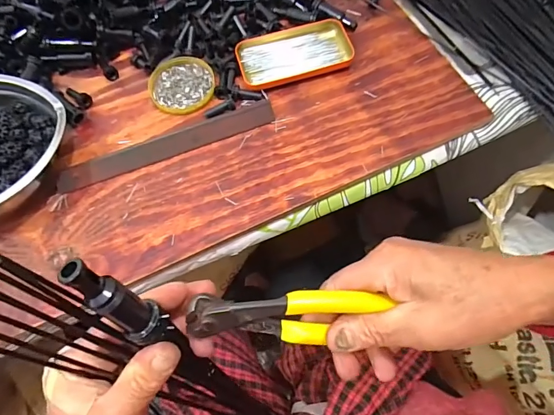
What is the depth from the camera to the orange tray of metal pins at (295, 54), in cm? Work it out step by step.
Opposite edges: (239, 68), (350, 39)
Physical size parallel to the image plane ≈ 15.0 cm
Size in the image = √((350 − 239)² + (68 − 39)²) = 115 px
Focal length ≈ 400 px
Depth = focal length × physical size ÷ size in the image = 400 × 15.0 ÷ 115 = 52.2 cm
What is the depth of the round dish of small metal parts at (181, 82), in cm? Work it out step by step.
Opposite edges: (147, 85), (215, 85)
Physical size parallel to the image plane ≈ 8.8 cm
Size in the image = 215 − 147 = 68 px
Depth = focal length × physical size ÷ size in the image = 400 × 8.8 ÷ 68 = 51.8 cm
